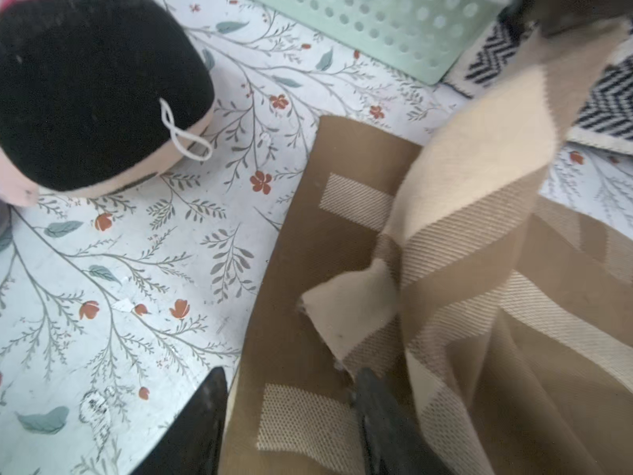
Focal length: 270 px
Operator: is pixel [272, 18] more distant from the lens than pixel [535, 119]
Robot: Yep.
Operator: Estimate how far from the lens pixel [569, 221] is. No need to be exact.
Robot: About 260 millimetres.
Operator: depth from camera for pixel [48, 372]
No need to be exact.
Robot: About 147 millimetres.
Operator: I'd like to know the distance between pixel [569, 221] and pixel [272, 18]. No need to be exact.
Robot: About 330 millimetres.
